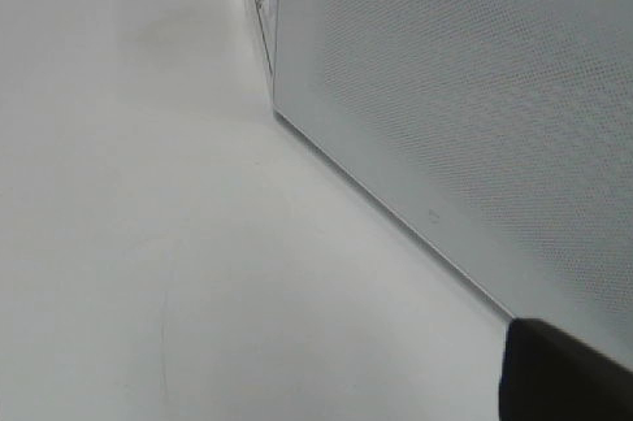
Q1. From the wrist cam's point of view, where is the microwave located at (465, 60) relative to the gripper's aim, horizontally and vertically, in centimeters? Round it.
A1. right 13, up 2

Q2. Along the gripper's pointing direction, how far is the fingertip plane from the microwave located at (465, 60), in centimeters? Round it.
A2. 26

